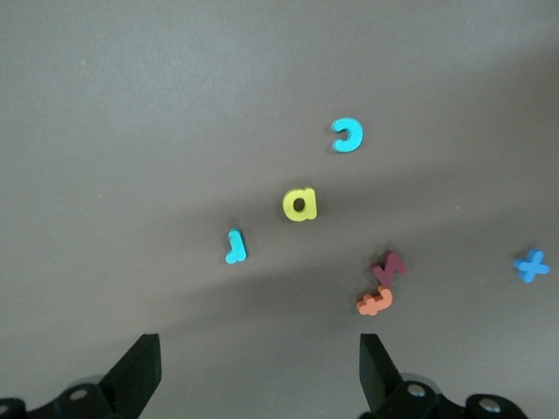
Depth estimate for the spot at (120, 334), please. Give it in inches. From the viewpoint of this photo, the spot at (120, 334) is 10.7 inches away.
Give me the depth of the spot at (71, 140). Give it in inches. The camera is separated from the spot at (71, 140) by 9.3 inches.
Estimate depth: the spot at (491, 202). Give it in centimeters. From the viewpoint of this photo, the spot at (491, 202) is 28.2 centimeters away.
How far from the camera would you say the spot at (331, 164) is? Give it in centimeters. The estimated depth of the spot at (331, 164) from the camera is 26.1 centimeters.
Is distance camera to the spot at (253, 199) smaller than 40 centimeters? Yes
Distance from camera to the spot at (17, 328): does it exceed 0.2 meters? Yes
